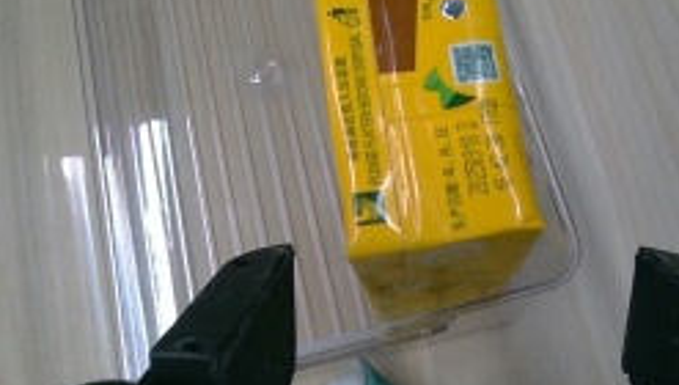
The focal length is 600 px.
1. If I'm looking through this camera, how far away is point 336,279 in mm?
232
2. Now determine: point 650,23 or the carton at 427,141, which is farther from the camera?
point 650,23
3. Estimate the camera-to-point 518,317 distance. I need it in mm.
219
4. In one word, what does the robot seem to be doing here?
Grasping
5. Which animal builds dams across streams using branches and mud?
Beavers build dams across streams with branches and mud.
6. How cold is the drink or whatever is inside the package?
I can't tell its temperature from a photo.
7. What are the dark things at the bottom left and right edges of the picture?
They look like the black fingers of the gripper.
